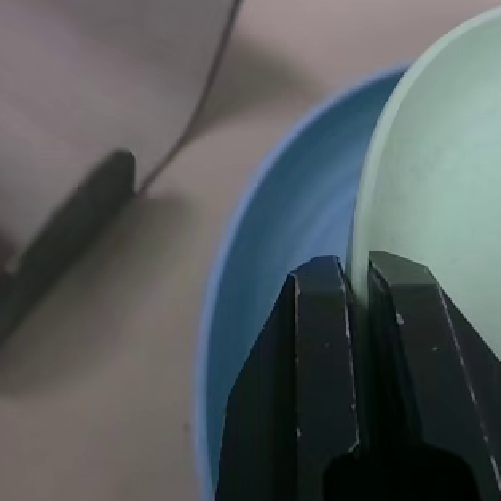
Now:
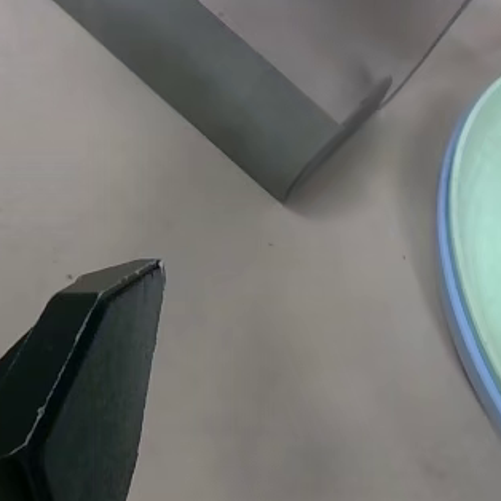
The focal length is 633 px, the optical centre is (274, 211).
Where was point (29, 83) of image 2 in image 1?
out of view
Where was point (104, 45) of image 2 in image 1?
out of view
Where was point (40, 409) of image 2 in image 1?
on the gripper
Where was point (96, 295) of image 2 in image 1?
on the gripper
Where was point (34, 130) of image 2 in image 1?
out of view
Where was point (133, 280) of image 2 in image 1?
on the gripper
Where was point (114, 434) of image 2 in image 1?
on the gripper
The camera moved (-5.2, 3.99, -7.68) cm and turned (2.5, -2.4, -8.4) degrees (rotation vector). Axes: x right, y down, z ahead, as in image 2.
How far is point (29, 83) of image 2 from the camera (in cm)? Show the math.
Same point in image 1: out of view, so can't triangulate
Estimated depth ≈ 19.5 cm
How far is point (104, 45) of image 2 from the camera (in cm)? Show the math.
Same point in image 1: out of view, so can't triangulate
Estimated depth ≈ 20.4 cm
